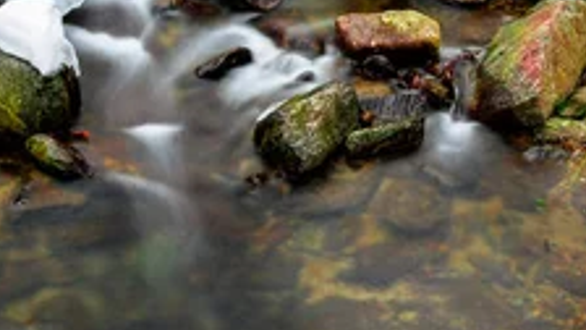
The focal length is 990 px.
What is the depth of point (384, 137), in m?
4.45
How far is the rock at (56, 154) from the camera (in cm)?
431.6
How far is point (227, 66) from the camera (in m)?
5.09
